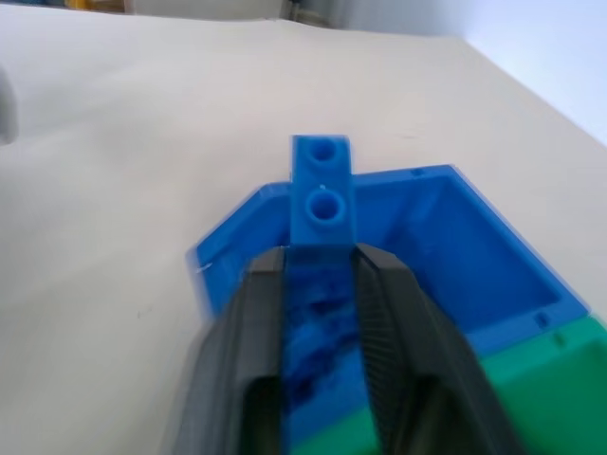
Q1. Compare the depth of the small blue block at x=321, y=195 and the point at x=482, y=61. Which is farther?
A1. The point at x=482, y=61.

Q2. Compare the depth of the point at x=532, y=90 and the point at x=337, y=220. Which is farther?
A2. The point at x=532, y=90.

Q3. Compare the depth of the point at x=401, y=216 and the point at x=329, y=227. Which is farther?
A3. The point at x=401, y=216.

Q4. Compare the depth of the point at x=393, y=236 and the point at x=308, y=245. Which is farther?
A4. The point at x=393, y=236.

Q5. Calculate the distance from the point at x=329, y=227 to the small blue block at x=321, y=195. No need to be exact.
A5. 0.01 m.

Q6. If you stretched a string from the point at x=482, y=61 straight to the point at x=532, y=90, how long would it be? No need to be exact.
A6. 0.11 m.

